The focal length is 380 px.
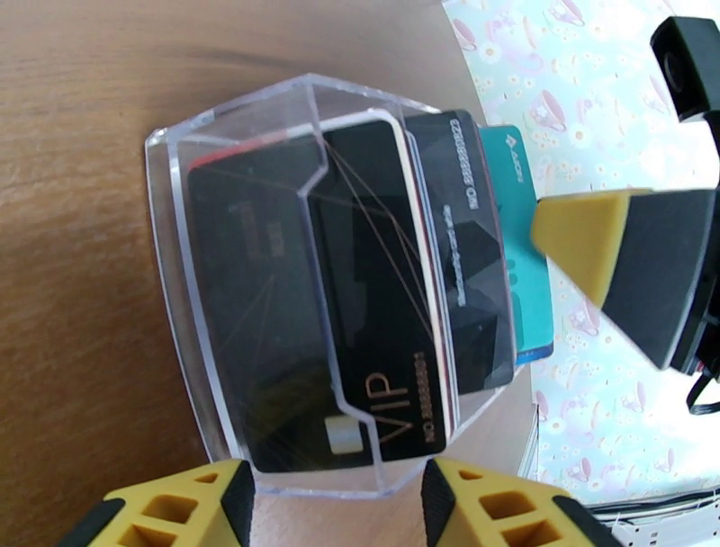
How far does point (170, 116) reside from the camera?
9.5 centimetres

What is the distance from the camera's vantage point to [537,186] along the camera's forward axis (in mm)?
492

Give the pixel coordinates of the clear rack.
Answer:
(166,270)

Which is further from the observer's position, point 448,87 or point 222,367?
point 448,87

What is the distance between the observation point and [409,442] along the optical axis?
0.083m

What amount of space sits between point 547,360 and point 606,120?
39.4 centimetres

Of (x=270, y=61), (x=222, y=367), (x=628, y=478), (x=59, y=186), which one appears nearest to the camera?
(x=59, y=186)

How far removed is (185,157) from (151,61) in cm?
3.8

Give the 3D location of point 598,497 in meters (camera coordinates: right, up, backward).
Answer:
(0.518, -0.431, -0.523)

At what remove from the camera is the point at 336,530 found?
0.131 m

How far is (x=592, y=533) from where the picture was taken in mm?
44

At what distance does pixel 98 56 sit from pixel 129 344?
0.080 metres

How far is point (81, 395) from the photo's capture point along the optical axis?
68 mm

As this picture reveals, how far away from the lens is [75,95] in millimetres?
69

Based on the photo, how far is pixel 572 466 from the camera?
1.806 ft

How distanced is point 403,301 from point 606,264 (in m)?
0.066

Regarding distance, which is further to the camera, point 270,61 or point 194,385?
point 270,61

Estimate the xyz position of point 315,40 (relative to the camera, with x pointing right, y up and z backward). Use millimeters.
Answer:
(-13, 118, -156)
